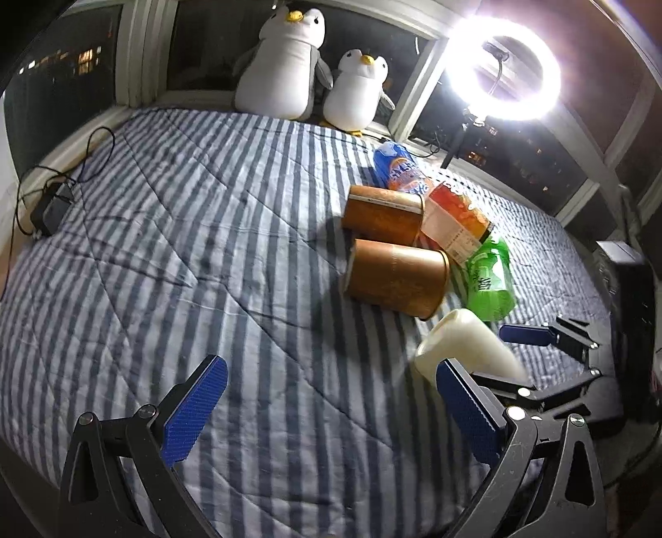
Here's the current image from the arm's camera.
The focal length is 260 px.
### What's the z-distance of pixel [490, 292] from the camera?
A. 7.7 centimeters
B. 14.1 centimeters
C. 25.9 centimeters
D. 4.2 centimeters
C

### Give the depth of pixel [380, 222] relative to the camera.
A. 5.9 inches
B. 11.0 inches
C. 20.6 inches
B

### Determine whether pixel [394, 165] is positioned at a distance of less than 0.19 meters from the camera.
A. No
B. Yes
A

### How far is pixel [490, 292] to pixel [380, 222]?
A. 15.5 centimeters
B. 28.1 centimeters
A

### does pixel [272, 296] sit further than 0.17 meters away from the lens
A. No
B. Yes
B

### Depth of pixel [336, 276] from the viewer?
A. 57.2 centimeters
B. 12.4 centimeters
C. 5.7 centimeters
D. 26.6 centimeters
D

